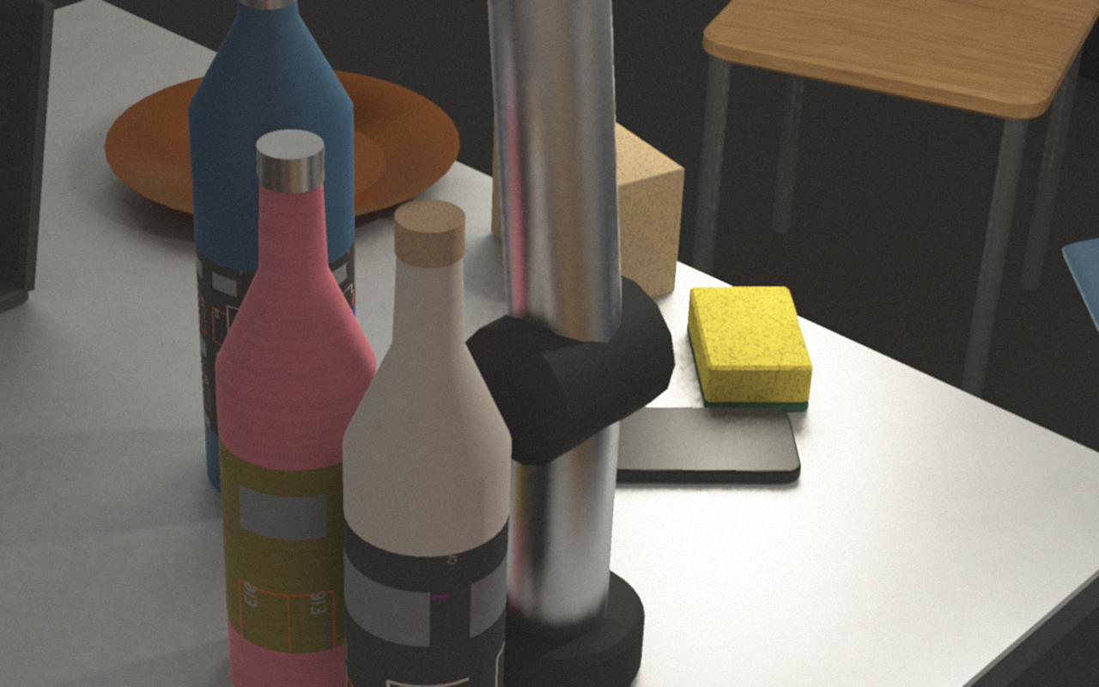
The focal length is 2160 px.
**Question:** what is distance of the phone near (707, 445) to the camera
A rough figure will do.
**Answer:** Roughly 1.3 m

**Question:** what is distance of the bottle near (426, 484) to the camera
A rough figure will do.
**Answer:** Roughly 0.9 m

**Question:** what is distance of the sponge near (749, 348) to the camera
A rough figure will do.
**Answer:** Roughly 1.3 m

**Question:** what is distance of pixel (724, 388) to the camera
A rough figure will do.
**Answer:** Roughly 1.3 m

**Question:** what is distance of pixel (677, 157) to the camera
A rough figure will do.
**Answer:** Roughly 3.4 m

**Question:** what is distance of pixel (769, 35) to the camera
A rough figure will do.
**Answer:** Roughly 2.7 m

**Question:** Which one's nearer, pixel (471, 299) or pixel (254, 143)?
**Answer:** Pixel (254, 143)

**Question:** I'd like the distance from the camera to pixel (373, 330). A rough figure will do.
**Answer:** Roughly 1.4 m

